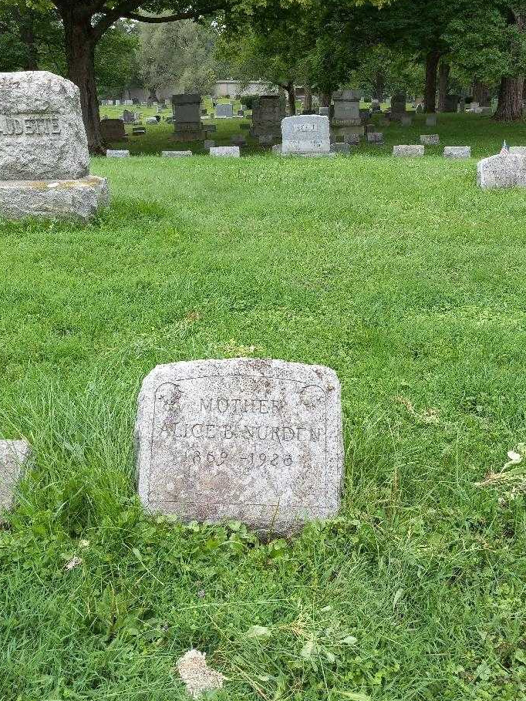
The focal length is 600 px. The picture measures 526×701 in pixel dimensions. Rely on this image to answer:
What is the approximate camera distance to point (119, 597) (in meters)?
2.38

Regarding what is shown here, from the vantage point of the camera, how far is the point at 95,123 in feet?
61.4

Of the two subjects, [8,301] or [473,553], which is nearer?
[473,553]

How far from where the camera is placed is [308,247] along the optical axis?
667 cm

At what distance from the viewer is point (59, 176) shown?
25.7 feet

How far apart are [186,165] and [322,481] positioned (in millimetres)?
11413

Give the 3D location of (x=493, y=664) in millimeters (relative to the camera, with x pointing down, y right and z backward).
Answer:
(1156, 851, -2213)

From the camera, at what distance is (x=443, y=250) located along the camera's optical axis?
6.50 m

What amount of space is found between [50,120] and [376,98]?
48.3 meters

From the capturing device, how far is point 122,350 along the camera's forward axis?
4.28 meters

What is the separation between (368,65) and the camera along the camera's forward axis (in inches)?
929

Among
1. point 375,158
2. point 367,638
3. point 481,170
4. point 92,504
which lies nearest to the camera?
point 367,638

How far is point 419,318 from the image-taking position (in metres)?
4.85

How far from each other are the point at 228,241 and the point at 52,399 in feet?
12.6

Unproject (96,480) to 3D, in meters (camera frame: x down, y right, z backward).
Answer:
(0.60, -0.77, -2.79)

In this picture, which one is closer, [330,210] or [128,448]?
[128,448]

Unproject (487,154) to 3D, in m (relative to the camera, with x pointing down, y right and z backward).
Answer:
(-5.43, 6.21, -16.76)

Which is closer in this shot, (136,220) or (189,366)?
(189,366)

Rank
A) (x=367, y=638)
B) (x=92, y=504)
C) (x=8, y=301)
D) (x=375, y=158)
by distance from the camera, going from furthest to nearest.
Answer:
(x=375, y=158)
(x=8, y=301)
(x=92, y=504)
(x=367, y=638)

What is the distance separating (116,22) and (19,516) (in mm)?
33934

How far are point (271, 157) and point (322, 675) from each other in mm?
13542

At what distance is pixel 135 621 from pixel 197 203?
713 centimetres

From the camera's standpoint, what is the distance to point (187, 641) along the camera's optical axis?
7.52 ft
